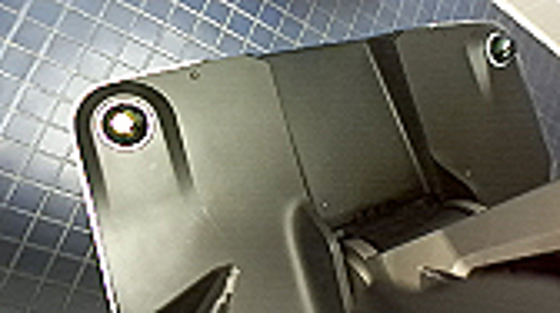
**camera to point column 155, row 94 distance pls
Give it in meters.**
0.322 m

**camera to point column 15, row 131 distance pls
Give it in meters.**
0.511 m

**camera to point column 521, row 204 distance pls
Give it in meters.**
0.166 m

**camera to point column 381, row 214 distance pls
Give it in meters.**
0.409 m

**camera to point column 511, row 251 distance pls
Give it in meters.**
0.174 m

